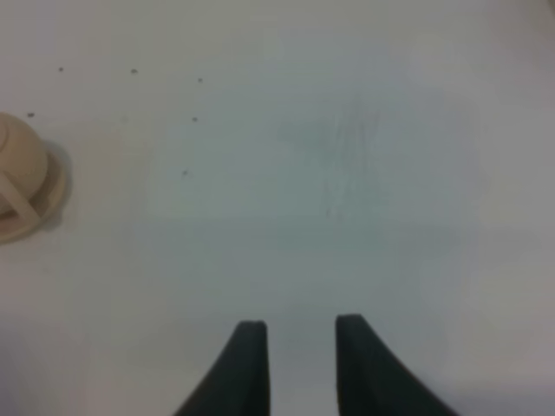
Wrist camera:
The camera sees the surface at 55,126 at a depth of 53 centimeters.
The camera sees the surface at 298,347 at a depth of 38 centimeters.
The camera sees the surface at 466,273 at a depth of 42 centimeters.
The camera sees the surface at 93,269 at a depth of 42 centimeters.
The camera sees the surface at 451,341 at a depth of 38 centimeters.
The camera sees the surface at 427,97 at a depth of 56 centimeters.
